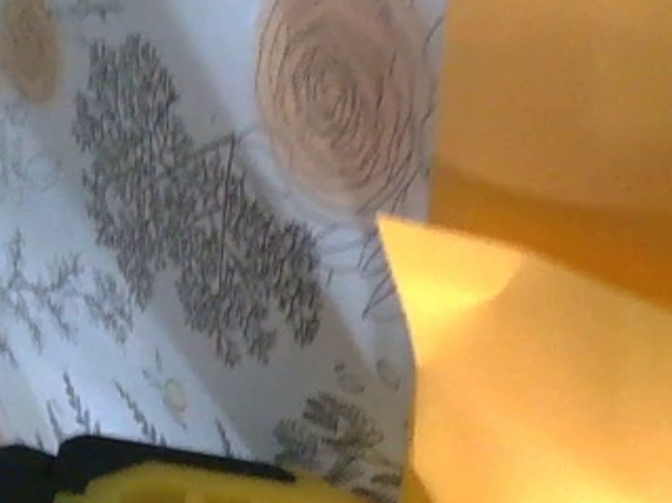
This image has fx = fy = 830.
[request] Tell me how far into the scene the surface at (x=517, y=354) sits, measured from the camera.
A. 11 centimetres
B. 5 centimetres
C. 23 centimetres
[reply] A
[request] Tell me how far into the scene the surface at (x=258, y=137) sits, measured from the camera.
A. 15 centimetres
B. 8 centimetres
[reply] A
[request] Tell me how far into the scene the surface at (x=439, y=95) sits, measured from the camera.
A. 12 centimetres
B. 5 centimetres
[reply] A
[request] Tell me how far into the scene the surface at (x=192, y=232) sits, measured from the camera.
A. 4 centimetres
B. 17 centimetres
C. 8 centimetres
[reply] B
